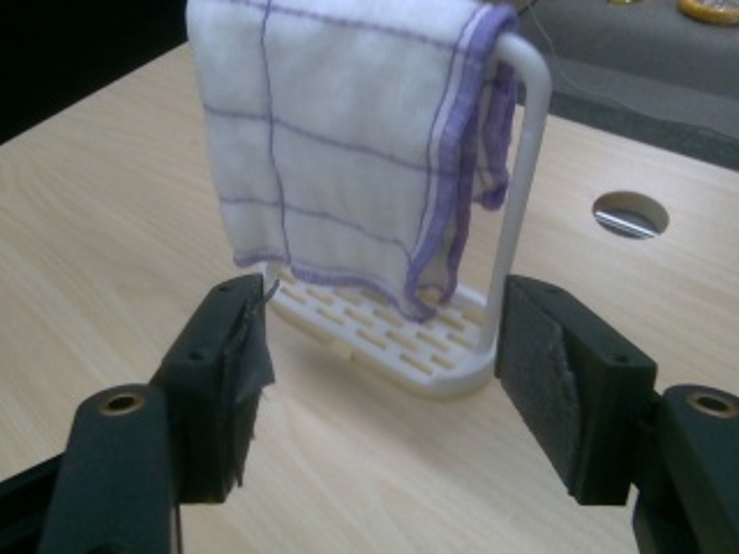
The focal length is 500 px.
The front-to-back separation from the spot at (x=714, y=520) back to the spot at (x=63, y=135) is 451 mm.
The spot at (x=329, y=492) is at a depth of 262 mm.
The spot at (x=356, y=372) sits 306 mm from the camera.
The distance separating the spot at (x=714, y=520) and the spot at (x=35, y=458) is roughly 338 mm.
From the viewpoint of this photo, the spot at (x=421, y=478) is 264 mm away.
